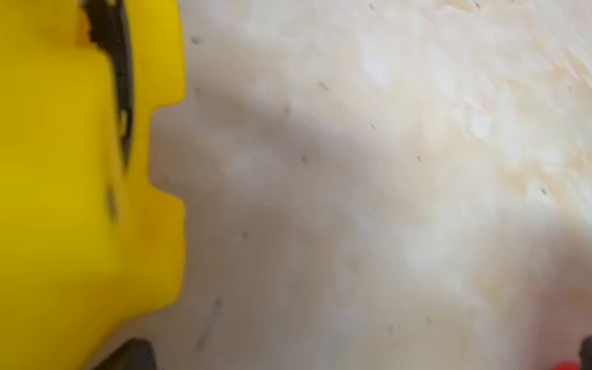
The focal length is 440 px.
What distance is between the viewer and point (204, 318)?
151mm

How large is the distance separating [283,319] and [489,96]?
0.15m

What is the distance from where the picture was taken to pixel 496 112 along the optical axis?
225 millimetres

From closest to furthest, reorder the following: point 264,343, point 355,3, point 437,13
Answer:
point 264,343 → point 355,3 → point 437,13

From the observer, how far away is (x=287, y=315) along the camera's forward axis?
0.16 metres

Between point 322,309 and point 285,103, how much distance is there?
2.90 inches

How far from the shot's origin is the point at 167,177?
0.16 metres

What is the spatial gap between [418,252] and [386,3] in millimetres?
117

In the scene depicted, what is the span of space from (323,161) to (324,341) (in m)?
0.06

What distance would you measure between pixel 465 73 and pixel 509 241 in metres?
0.08

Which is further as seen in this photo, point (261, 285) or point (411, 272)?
point (411, 272)

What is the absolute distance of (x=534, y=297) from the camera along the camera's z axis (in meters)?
0.20

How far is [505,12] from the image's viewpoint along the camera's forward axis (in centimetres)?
25.2

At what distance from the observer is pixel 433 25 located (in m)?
0.22

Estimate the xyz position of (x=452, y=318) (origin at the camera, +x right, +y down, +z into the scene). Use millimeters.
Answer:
(65, 50, 183)

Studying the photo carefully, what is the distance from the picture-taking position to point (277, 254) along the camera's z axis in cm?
16.4

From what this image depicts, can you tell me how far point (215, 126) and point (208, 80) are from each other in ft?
0.06

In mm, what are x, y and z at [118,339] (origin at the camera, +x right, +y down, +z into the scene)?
(-48, 39, 141)

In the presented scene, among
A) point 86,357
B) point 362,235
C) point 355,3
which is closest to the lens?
point 86,357

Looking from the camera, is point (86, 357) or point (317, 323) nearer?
point (86, 357)

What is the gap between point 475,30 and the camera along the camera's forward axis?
0.24 metres

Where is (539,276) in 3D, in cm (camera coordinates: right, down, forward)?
(11.7, 4.0, 20.7)

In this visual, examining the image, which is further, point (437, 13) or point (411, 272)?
point (437, 13)
